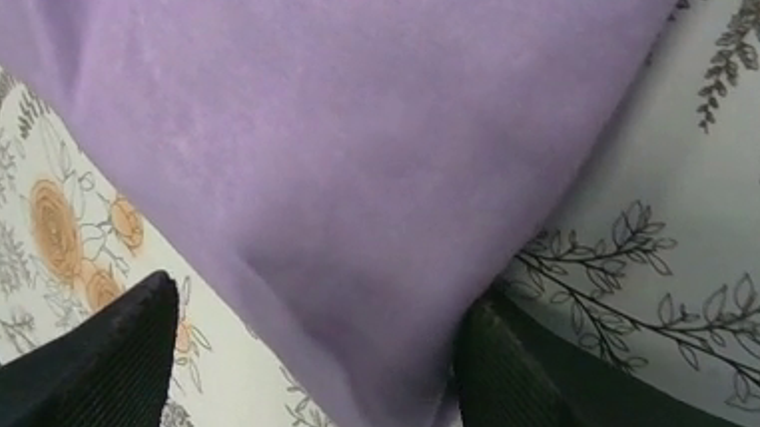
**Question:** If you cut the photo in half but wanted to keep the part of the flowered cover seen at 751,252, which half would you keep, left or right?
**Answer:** Right

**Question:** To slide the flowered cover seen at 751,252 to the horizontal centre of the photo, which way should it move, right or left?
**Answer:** Left

